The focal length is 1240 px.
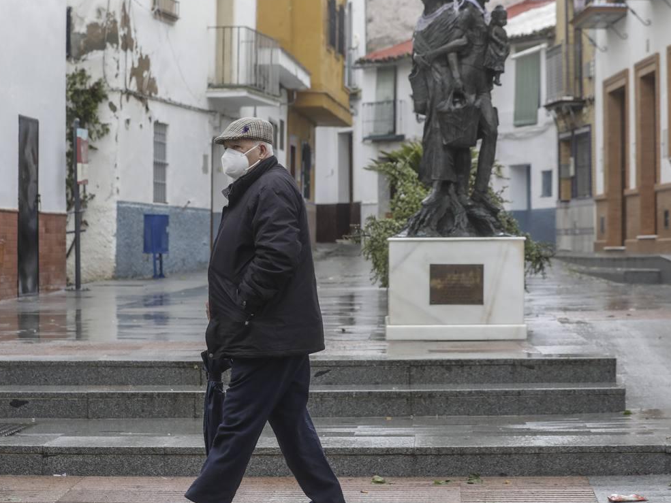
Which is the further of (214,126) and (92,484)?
(214,126)

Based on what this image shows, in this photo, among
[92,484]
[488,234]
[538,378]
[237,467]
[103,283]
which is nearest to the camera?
[237,467]

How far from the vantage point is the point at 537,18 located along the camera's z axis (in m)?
36.8

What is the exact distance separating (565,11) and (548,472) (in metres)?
26.5

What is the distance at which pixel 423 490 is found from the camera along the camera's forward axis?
21.0 ft

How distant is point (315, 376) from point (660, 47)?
59.1ft

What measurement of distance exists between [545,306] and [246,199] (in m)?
8.07

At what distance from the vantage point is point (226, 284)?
543 centimetres

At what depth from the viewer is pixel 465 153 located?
10.4 meters

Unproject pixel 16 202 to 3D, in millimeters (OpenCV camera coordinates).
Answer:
(-3900, -599, 15038)

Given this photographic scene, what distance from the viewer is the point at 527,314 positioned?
39.0ft

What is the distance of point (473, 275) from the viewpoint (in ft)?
31.5

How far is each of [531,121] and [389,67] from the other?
7.17 metres

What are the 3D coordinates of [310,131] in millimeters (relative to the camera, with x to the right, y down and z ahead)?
(-644, -3164, 32407)

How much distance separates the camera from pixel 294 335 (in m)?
5.40

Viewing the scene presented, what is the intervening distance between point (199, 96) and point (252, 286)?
18.2 metres

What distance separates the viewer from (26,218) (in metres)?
15.5

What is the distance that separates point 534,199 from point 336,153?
420 inches

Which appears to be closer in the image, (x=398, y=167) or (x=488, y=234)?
(x=488, y=234)

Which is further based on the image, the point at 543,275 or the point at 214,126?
the point at 214,126

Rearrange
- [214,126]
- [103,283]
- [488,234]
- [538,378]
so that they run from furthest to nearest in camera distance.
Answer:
[214,126]
[103,283]
[488,234]
[538,378]

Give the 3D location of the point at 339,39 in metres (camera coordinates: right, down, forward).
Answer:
(0.10, -5.28, 30.65)

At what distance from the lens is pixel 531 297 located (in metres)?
14.5
